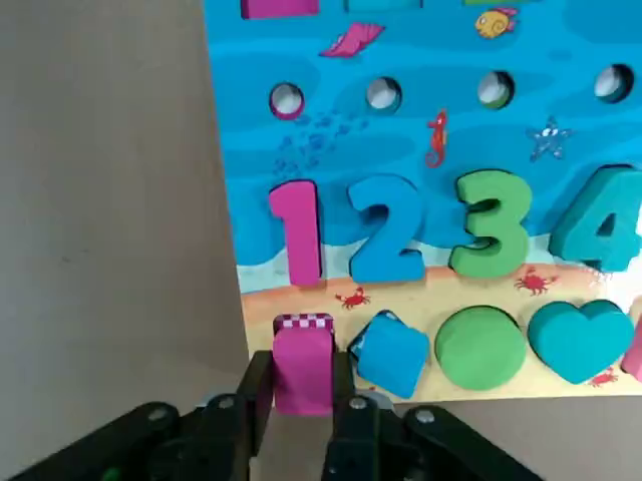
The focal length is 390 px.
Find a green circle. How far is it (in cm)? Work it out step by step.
Position in the image: (479, 345)
Endpoints: (444, 370), (516, 325)
Apparent size = √((516 − 444)² + (370 − 325)²) = 85 px
Physical size ≈ 3.4 cm
Distance from the camera = focal length × physical size ÷ apparent size = 390 × 3.4 ÷ 85 = 15.6 cm
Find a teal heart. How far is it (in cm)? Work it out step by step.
Position in the image: (576, 341)
Endpoints: (547, 365), (610, 302)
Apparent size = √((610 − 547)² + (365 − 302)²) = 89 px
Physical size ≈ 3.5 cm
Distance from the camera = focal length × physical size ÷ apparent size = 390 × 3.5 ÷ 89 = 15.3 cm
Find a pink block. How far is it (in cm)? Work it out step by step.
Position in the image: (302, 351)
Endpoints: (302, 329), (302, 415)
Apparent size = 415 − 329 = 86 px
Physical size ≈ 3.3 cm
Distance from the camera = focal length × physical size ÷ apparent size = 390 × 3.3 ÷ 86 = 15.0 cm
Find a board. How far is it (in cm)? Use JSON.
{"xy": [433, 157], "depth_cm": 14.0}
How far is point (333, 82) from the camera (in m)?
0.133
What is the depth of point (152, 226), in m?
0.154
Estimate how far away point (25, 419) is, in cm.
18.3
